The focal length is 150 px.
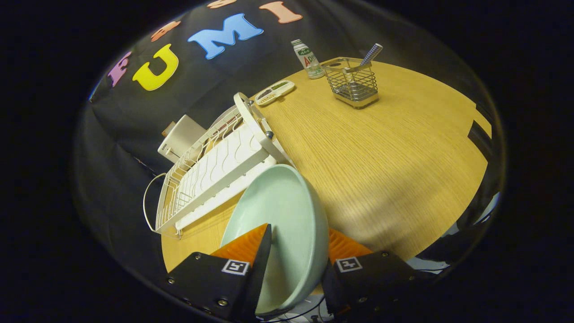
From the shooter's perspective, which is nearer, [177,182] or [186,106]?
[177,182]

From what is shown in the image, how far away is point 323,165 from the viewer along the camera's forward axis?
0.22 m

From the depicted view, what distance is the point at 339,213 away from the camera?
16.0cm

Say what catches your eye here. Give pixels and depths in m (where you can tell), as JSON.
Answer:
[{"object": "pale green ceramic plate", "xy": [287, 211]}, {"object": "checkered-handled spoon", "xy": [371, 55]}, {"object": "metal wire basket", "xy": [353, 84]}, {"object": "white wire dish rack", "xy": [210, 172]}, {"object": "round wooden desk", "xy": [381, 148], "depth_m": 0.182}, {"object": "small bottle", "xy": [308, 59], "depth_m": 0.372}]

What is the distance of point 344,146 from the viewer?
21.9 centimetres

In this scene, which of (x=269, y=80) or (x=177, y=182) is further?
(x=269, y=80)

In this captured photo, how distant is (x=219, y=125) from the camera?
0.38 meters

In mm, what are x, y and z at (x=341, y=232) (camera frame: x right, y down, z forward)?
(56, 84, 144)

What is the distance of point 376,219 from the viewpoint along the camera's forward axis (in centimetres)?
13.2

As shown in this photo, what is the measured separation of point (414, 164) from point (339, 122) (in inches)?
6.60

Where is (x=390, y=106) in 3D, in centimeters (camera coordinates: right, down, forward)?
(19.8, -13.8, 21.8)

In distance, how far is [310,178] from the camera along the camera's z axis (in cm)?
21.4

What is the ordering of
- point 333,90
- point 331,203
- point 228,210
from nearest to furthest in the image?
point 331,203 < point 228,210 < point 333,90

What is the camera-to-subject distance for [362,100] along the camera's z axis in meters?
0.24

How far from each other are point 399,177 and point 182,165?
0.65 metres

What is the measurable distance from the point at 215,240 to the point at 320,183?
0.24 m

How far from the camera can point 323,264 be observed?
68 mm

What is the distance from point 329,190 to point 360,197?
43 mm
